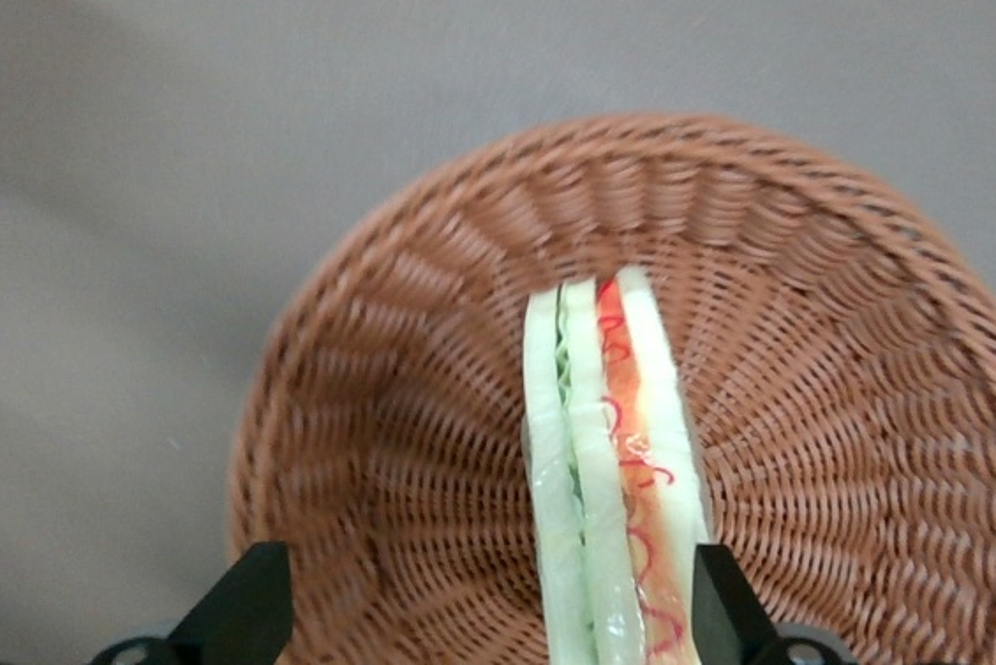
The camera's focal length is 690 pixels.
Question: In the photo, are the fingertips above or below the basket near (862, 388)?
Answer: below

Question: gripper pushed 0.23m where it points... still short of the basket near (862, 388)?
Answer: no

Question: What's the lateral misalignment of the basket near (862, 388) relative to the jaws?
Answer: right: 5.7in

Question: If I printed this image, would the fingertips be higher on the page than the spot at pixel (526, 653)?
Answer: yes

